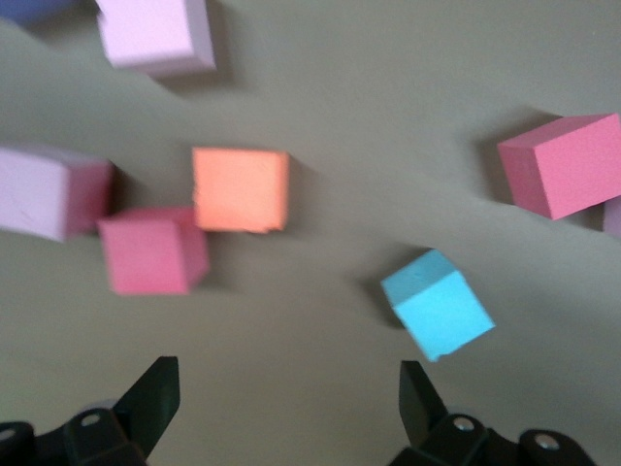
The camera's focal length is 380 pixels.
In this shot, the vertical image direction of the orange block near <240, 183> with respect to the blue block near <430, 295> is up.
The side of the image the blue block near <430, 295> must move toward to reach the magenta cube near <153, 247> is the left.
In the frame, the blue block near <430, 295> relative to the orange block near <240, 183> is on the right.
